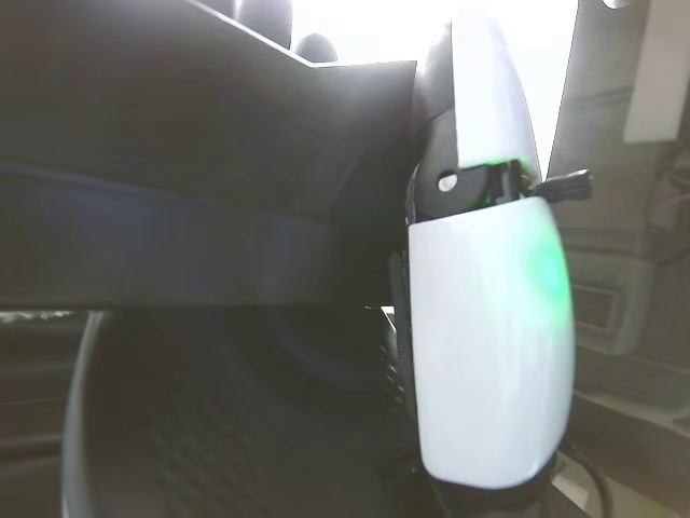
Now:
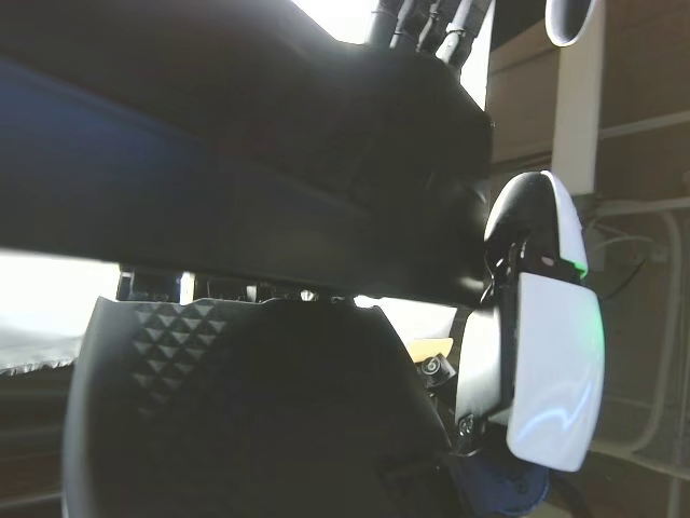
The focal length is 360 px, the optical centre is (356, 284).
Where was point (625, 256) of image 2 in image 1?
out of view
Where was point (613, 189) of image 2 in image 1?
out of view
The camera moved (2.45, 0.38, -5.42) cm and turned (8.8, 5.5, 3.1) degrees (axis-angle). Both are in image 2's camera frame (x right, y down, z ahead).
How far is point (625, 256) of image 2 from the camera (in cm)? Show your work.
Same point in image 1: out of view, so can't triangulate
Depth ≈ 198.6 cm
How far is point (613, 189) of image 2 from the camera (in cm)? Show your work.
Same point in image 1: out of view, so can't triangulate
Depth ≈ 201.1 cm
